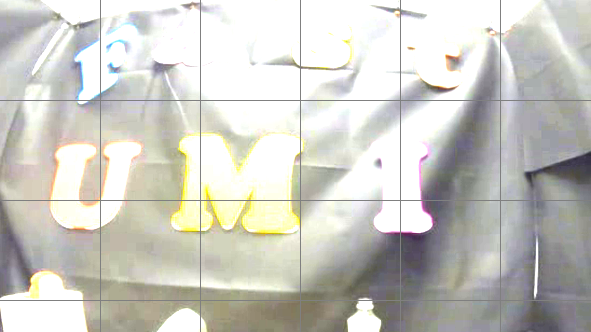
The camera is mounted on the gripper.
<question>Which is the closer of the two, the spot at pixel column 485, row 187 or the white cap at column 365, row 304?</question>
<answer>The white cap at column 365, row 304</answer>
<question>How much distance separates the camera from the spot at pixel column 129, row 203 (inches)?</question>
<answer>36.0 inches</answer>
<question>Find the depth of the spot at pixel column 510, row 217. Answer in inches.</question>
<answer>35.4 inches</answer>
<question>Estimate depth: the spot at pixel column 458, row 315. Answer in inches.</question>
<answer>31.8 inches</answer>
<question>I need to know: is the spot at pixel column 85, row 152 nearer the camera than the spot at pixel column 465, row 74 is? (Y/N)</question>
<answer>Y</answer>
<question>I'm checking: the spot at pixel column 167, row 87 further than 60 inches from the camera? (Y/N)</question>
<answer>N</answer>
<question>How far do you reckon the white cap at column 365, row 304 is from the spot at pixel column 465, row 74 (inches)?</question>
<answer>40.6 inches</answer>
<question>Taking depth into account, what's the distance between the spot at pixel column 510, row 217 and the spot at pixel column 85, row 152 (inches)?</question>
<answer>52.9 inches</answer>
